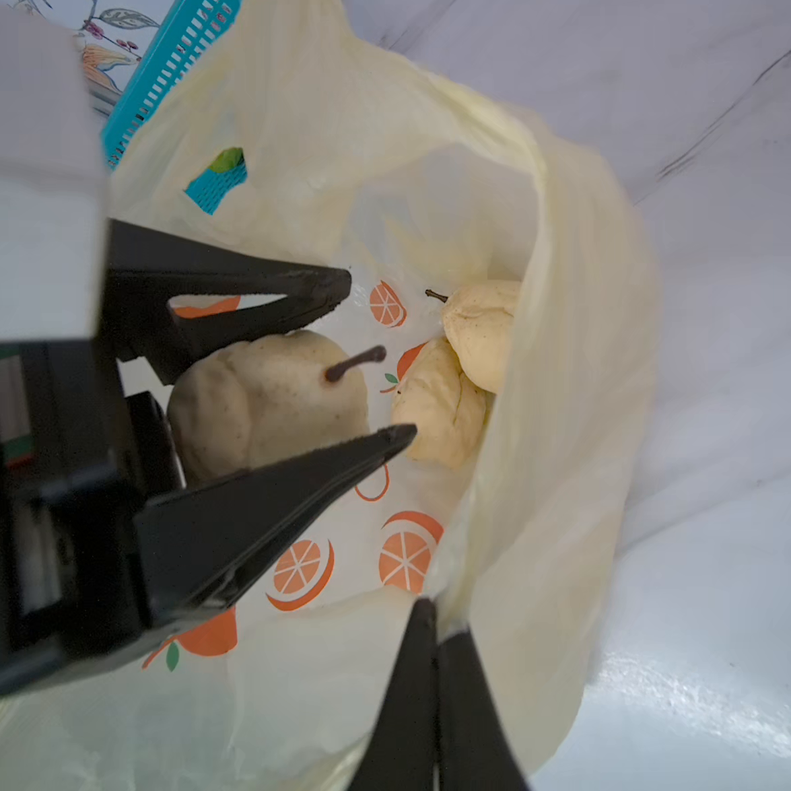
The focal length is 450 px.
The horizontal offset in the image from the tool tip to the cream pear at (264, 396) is 5.6 centimeters left.
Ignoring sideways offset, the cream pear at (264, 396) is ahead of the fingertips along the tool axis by 6.4 centimeters.
